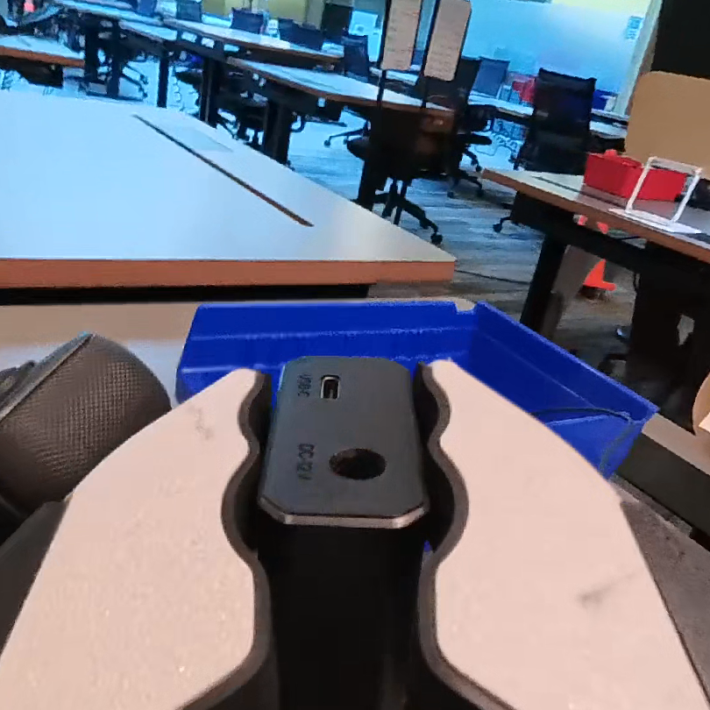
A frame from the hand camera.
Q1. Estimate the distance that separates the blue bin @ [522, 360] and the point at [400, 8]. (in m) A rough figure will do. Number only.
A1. 2.67

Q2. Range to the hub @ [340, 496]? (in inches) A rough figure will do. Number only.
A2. 4

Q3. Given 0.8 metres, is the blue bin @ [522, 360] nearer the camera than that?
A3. Yes

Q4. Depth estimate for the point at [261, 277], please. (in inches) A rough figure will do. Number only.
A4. 34

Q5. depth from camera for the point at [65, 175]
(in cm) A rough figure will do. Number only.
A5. 106

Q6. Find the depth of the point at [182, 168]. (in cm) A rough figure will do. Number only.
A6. 125

